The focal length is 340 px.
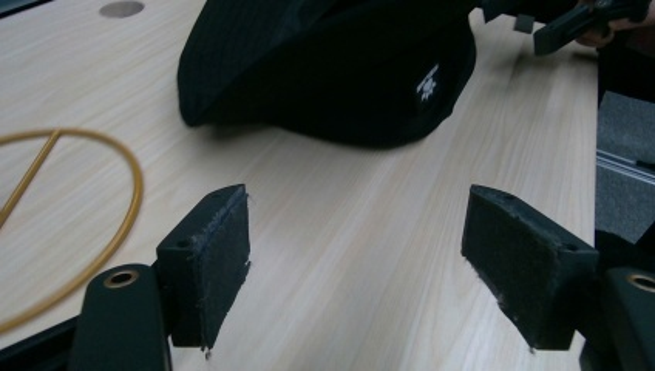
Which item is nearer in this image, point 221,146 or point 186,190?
point 186,190

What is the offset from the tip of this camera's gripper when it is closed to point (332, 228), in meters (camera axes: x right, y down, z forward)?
(-0.006, 0.020, 0.103)

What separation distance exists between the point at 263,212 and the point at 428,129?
144 mm

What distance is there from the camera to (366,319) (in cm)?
18.0

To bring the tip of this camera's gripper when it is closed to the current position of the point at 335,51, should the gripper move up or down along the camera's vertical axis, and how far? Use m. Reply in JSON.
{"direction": "up", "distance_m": 0.086}

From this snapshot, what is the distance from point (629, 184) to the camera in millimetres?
1137

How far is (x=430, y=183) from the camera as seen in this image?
24.3cm

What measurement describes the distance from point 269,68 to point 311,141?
0.079 metres

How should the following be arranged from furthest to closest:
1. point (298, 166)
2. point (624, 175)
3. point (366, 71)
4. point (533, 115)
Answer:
point (624, 175) > point (533, 115) > point (298, 166) > point (366, 71)

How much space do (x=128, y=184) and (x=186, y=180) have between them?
3.8 cm

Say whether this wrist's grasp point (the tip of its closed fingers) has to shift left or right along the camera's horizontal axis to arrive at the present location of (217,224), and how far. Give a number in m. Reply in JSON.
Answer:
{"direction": "left", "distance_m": 0.036}

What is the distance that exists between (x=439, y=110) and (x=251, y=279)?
18.9 centimetres

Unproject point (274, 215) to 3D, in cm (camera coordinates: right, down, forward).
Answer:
(-3.5, 2.0, 22.0)

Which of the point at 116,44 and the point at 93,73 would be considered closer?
the point at 93,73

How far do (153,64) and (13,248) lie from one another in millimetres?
203

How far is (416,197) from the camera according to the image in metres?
0.235

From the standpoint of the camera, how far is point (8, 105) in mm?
280

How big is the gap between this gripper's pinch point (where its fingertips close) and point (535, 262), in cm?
5.5

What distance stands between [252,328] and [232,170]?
0.371ft

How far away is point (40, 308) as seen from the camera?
0.175 meters

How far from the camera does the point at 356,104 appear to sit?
0.791ft

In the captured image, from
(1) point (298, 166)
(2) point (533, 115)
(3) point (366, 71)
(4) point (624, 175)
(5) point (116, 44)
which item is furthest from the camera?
(4) point (624, 175)

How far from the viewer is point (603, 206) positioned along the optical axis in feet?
3.532

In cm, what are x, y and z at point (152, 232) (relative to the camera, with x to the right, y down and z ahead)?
(-11.0, 2.9, 20.8)

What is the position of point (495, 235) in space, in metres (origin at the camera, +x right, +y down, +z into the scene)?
(0.044, 0.013, 0.087)

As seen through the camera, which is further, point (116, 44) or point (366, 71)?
point (116, 44)

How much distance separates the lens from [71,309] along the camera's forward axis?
0.581 feet
